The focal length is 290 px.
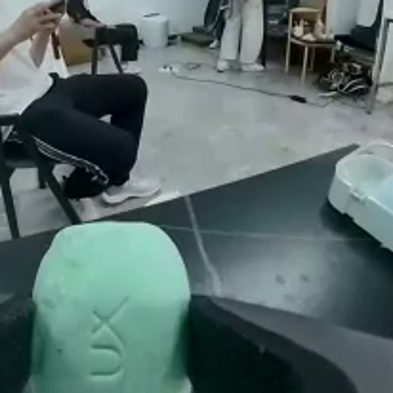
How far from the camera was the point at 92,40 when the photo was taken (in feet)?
8.404

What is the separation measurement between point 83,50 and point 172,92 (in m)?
1.922

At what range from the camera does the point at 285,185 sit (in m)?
0.272

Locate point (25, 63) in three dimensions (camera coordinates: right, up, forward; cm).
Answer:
(-60.8, 48.7, 84.6)

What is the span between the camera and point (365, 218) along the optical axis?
224mm

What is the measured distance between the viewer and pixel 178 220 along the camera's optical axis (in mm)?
237

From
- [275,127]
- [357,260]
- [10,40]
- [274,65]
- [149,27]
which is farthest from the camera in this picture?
[149,27]

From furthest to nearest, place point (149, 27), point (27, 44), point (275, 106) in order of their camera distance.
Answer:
point (149, 27) > point (275, 106) > point (27, 44)

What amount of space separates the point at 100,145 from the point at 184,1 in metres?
4.992

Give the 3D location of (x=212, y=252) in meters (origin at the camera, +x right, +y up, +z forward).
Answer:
(0.012, -0.041, 0.213)

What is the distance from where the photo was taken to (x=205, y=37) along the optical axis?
14.466 ft

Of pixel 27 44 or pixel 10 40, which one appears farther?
pixel 27 44

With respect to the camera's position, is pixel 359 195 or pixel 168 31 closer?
pixel 359 195

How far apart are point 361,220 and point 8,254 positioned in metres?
0.281

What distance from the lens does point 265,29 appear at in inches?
120.36

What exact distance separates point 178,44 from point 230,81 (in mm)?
2119

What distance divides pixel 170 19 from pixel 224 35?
232.3cm

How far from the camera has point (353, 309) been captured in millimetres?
187

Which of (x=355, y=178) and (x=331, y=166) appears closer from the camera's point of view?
(x=355, y=178)

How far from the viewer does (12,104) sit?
2.583 feet

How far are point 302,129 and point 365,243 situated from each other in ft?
6.595

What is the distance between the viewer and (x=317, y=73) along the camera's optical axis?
307.8 centimetres

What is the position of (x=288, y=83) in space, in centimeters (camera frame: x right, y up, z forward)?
(97.0, 110.7, 280.4)
